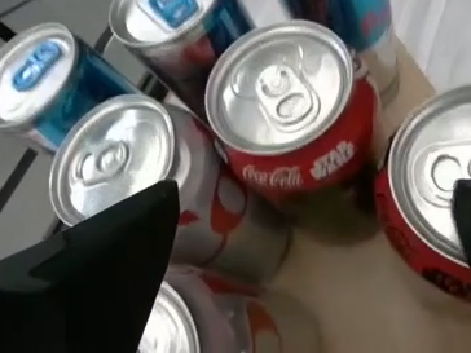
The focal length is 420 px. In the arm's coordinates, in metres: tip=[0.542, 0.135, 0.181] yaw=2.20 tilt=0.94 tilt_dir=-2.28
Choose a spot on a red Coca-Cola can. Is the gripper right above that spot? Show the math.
Red Coca-Cola can: at (281, 100)
Where the gripper would land: (371, 287)
Error right in the image ≈ -0.010 m
Error up in the image ≈ 0.037 m
Image right, in the arm's axes = (cos(yaw), sin(yaw)) = (cos(2.20), sin(2.20)) = (-0.589, 0.808)
Image up, in the arm's axes = (-sin(yaw), cos(yaw)) = (-0.808, -0.589)
Move = error right * image right + error up * image up = -0.010 * (-0.589, 0.808) + 0.037 * (-0.808, -0.589) = (-0.024, -0.030) m
Target = tip + move = (0.542, 0.135) + (-0.024, -0.030) = (0.518, 0.105) m
Distance to move = sqrt((-0.024)^2 + (-0.030)^2) = 0.038 m
Lined up (within 0.02 m)? 0.038 >= 0.02, so no
